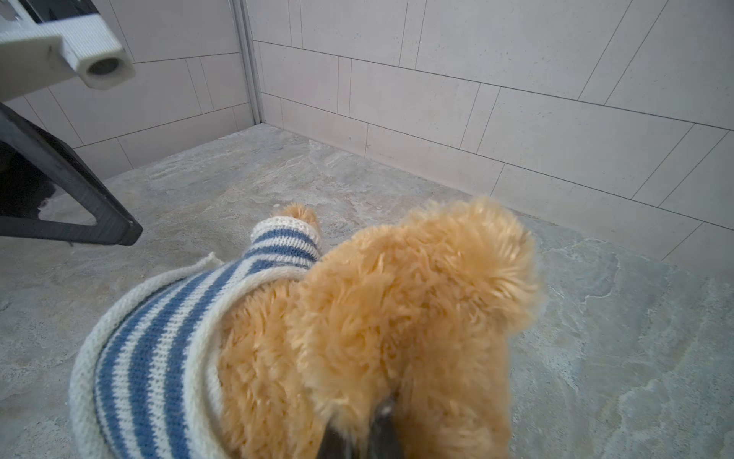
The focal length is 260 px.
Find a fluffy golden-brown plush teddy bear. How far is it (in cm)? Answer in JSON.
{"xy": [383, 335], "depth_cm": 8.4}
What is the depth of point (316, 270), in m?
0.099
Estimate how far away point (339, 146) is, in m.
0.744
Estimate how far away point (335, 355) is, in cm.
8.0
